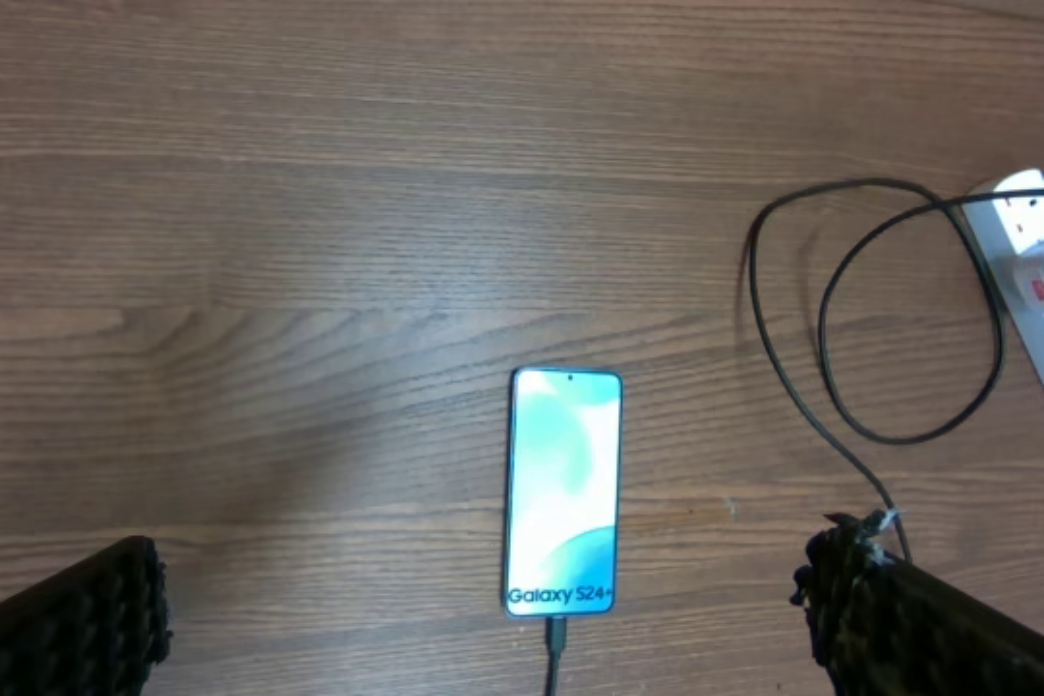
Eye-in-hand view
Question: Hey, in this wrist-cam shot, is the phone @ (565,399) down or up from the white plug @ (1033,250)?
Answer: down

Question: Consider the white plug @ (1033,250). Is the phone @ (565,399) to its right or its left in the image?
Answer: left

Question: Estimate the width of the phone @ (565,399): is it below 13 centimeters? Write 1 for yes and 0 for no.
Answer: 1

